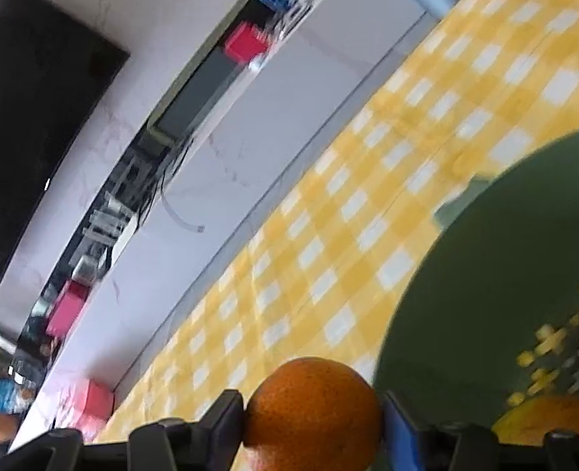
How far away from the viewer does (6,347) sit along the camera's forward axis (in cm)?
219.3

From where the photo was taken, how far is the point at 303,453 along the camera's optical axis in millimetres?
122

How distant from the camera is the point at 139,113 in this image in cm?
186.1

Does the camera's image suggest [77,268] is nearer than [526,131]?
No

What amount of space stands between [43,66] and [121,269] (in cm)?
83.6

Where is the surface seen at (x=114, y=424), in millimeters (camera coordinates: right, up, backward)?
(-265, -276, -677)

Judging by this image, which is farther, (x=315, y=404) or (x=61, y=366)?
(x=61, y=366)

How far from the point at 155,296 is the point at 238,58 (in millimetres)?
967

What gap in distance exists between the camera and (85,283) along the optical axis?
2114 mm

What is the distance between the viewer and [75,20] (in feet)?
5.09

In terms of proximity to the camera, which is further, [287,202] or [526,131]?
[287,202]

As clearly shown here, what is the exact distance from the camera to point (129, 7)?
1.66 metres

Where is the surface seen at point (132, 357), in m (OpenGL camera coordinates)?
(-0.688, -0.516, -2.055)

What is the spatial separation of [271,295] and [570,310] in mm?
318

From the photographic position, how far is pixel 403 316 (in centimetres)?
21.2

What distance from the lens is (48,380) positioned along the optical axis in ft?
6.79

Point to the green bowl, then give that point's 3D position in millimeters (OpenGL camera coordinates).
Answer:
[574,182], at (124, 26, -192)

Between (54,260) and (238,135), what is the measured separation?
41.37 inches
